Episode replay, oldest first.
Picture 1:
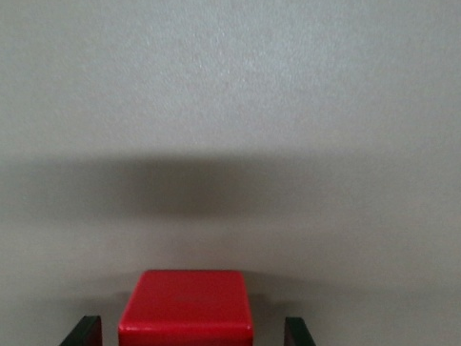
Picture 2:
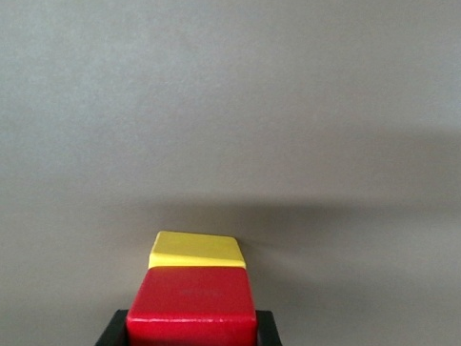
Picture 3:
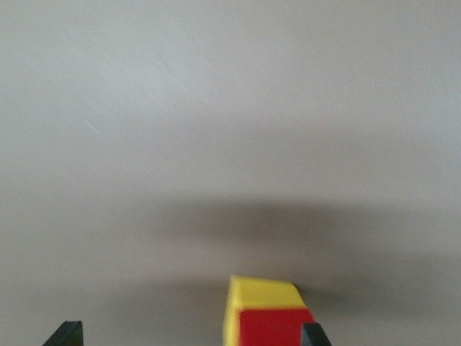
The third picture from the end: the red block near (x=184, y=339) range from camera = 132 millimeters
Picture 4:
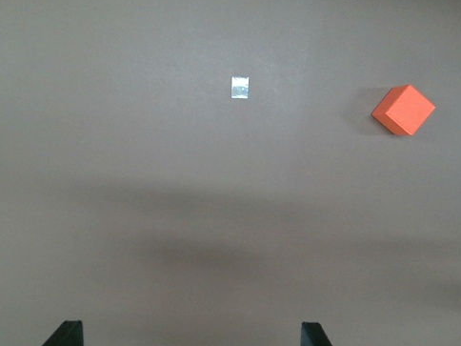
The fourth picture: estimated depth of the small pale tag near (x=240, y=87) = 539 millimeters
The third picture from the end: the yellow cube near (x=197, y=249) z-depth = 203 millimeters
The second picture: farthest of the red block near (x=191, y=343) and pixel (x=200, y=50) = pixel (x=200, y=50)
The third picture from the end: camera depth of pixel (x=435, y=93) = 239 millimeters
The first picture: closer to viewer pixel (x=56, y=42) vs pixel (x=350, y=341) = pixel (x=56, y=42)
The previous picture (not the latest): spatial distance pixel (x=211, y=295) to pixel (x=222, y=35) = 198 millimeters
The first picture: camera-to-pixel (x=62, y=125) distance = 164 millimeters
